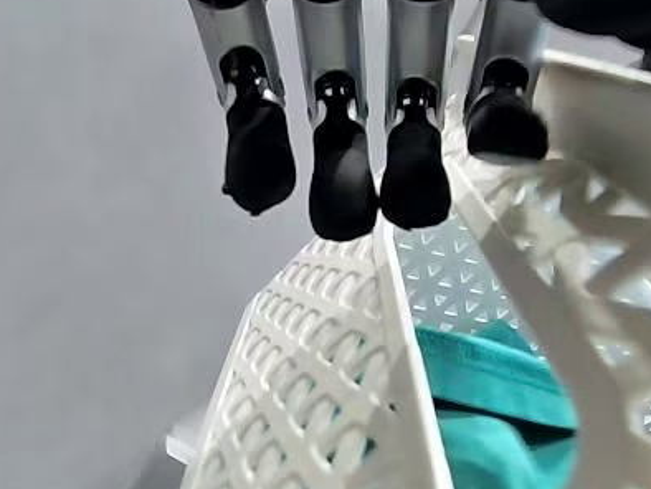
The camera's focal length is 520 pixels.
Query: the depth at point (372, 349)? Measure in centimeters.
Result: I'd estimate 16.0cm.
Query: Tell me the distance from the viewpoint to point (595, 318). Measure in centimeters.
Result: Its depth is about 7.5cm.
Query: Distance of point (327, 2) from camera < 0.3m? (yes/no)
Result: Yes.
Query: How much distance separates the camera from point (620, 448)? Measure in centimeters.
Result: Somewhere near 5.9cm.
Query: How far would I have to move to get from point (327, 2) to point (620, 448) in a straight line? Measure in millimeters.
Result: About 93mm.
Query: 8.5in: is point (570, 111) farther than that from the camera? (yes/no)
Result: No.
